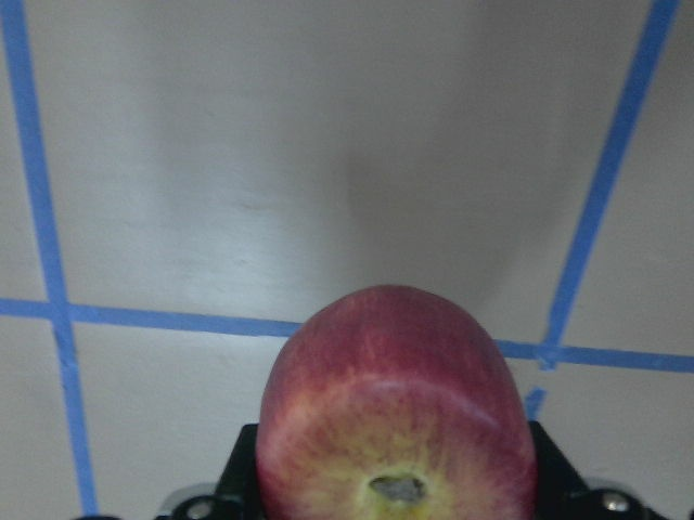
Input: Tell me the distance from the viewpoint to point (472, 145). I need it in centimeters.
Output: Depth: 21 centimeters.
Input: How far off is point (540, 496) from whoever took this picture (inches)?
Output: 5 inches, roughly.
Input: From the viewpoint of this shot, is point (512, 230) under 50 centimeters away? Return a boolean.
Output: true
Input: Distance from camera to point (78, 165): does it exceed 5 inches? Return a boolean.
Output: true
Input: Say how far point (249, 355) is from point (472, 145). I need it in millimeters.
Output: Straight line: 146 millimeters.
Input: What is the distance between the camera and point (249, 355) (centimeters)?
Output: Approximately 25 centimeters.
